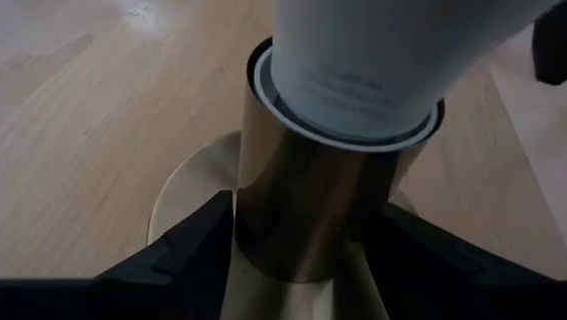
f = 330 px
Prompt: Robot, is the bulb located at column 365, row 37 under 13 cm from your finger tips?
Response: Yep.

